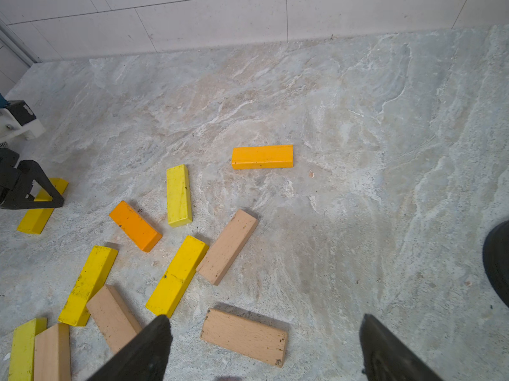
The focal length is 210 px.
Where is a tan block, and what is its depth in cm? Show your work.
Position in the image: (245, 336)
Opposite edges: (203, 323), (285, 350)
Span in the image = sqrt((285 - 203)^2 + (350 - 323)^2) = 86 px
Physical span ≈ 8.9 cm
Depth = focal length * physical span / span in the image = 210 * 8.9 / 86 = 21.7 cm
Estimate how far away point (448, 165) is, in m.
0.280
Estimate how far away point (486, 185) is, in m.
0.260
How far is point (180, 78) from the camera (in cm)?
46.0
